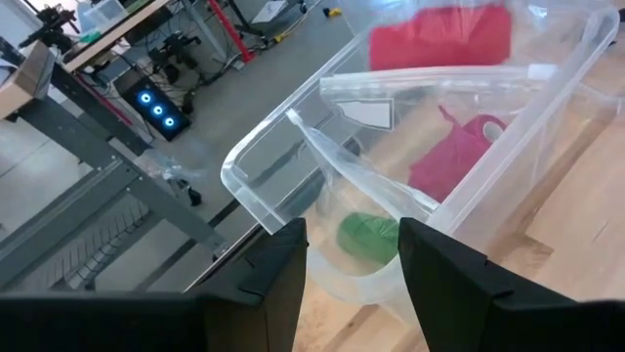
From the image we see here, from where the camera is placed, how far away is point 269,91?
2.26 meters

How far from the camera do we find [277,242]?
83 millimetres

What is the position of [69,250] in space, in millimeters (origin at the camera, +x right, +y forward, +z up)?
(-872, 1110, -253)

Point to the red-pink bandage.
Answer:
(444, 167)

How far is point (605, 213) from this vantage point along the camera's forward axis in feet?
0.91

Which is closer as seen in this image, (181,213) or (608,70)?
(608,70)

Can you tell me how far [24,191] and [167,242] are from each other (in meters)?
2.07

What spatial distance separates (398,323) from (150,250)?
65.77 inches

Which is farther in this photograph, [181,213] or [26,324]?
[181,213]

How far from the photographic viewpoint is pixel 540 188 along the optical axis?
31.4 centimetres

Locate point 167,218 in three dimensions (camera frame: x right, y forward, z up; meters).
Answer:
(-0.518, 1.104, -0.137)

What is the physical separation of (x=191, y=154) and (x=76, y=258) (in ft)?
3.59

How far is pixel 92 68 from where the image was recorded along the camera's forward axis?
2.61m

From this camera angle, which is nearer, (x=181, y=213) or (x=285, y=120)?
(x=285, y=120)

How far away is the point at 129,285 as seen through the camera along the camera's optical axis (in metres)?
1.55

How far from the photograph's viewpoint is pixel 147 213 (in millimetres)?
1080

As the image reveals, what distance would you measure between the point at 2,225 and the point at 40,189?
1.167 ft

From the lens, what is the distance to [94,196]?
908 mm
